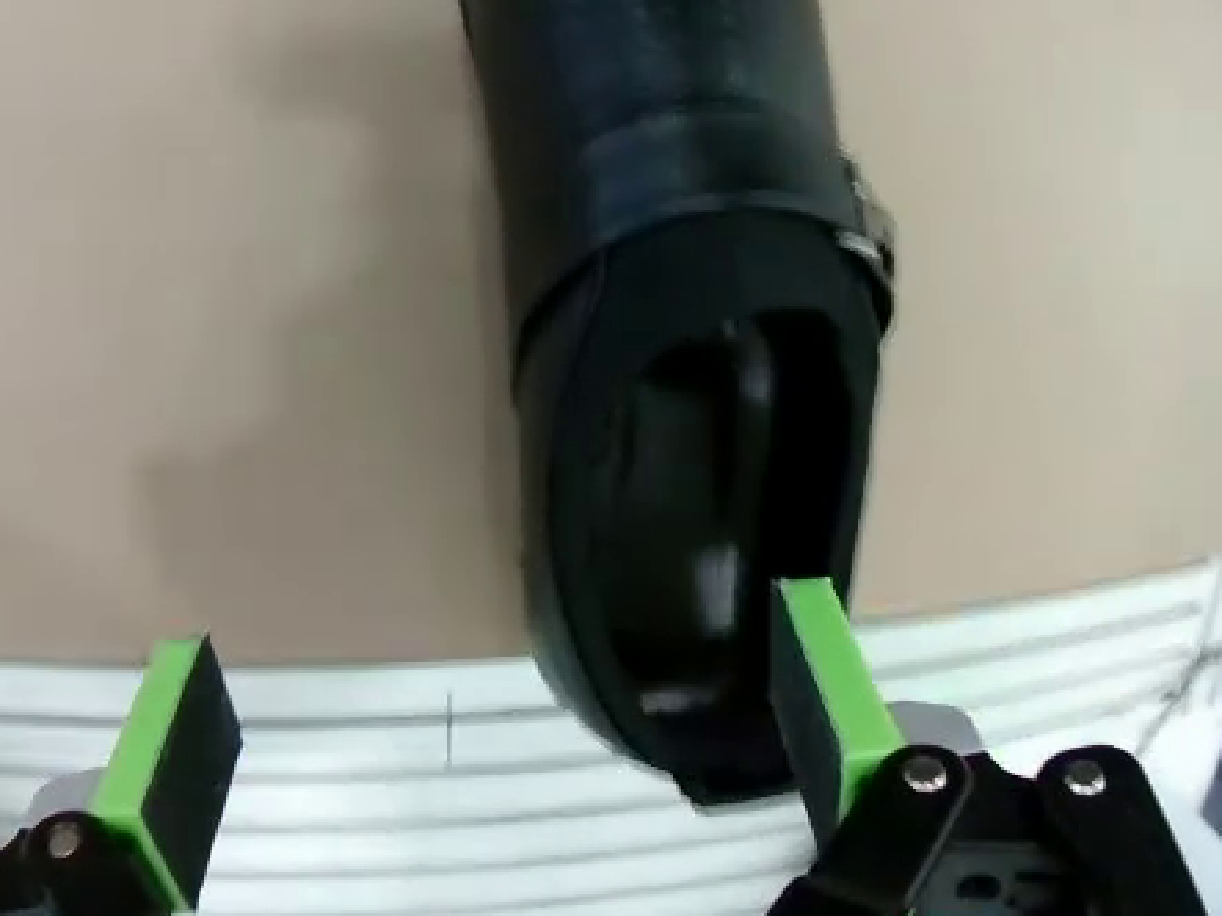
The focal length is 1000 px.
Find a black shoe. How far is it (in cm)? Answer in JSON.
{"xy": [699, 255], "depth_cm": 16.2}
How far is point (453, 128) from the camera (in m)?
0.239
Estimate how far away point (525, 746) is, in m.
0.439
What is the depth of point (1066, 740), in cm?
49.7
